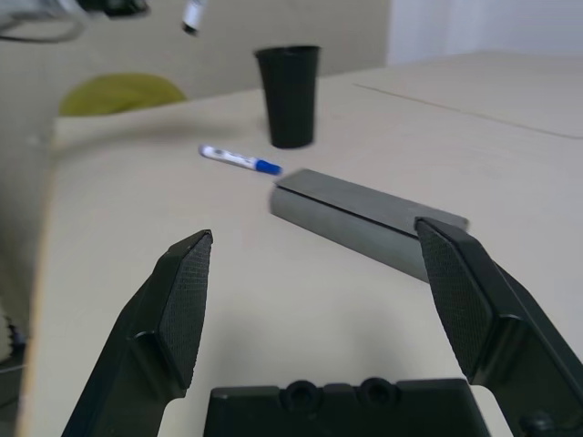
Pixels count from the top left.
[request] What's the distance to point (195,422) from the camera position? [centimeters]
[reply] 16.1
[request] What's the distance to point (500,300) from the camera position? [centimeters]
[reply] 8.1
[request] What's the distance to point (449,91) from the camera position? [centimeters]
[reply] 65.7
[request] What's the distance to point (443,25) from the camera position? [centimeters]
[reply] 122.0
